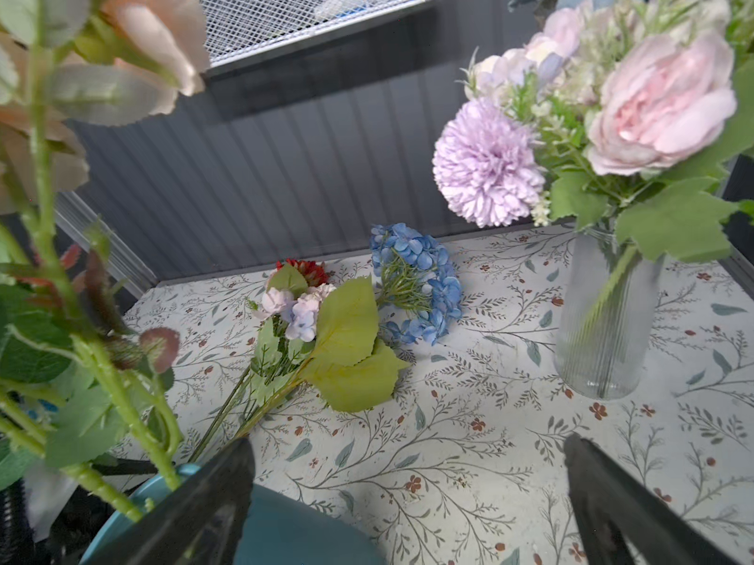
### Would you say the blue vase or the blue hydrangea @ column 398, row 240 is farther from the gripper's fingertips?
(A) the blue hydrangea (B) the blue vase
A

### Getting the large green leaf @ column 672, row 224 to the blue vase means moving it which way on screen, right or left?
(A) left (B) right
A

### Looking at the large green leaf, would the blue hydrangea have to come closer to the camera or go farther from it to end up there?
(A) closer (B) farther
A

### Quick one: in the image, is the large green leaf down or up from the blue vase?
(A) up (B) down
A

